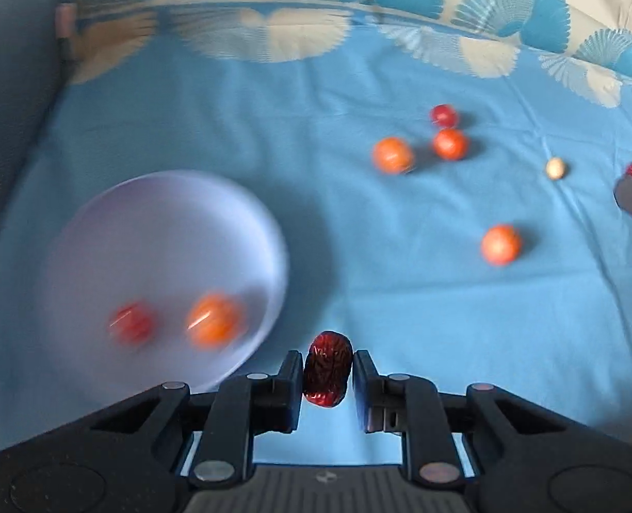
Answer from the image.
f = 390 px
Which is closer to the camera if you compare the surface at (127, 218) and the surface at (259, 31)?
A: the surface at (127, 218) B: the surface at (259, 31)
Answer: A
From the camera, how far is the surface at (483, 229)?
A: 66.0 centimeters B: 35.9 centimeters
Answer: B
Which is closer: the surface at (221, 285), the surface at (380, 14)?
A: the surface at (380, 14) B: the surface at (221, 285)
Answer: B
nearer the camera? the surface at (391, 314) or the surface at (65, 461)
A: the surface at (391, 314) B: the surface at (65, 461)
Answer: B
